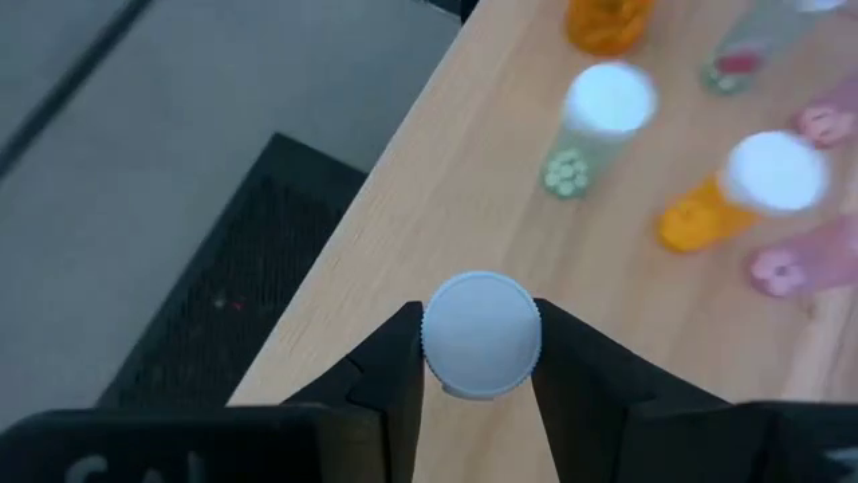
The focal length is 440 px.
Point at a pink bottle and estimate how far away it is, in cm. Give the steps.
Pixel: (806, 263)
Edges: (800, 234), (812, 291)
Size in the image = √((812 - 800)² + (291 - 234)²) = 58 px
True size ≈ 2.3 cm
Depth = focal length · true size / size in the image = 440 · 2.3 / 58 = 17.4 cm
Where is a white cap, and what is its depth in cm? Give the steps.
Pixel: (480, 330)
Edges: (481, 271), (481, 399)
Size in the image = 399 - 271 = 128 px
True size ≈ 2.5 cm
Depth = focal length · true size / size in the image = 440 · 2.5 / 128 = 8.6 cm
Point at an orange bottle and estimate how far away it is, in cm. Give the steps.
Pixel: (606, 22)
Edges: (566, 28), (645, 28)
Size in the image = 645 - 566 = 79 px
True size ≈ 3.6 cm
Depth = focal length · true size / size in the image = 440 · 3.6 / 79 = 20.1 cm
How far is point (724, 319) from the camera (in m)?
0.175
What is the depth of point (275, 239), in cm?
62.7
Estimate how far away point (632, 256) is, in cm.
18.4
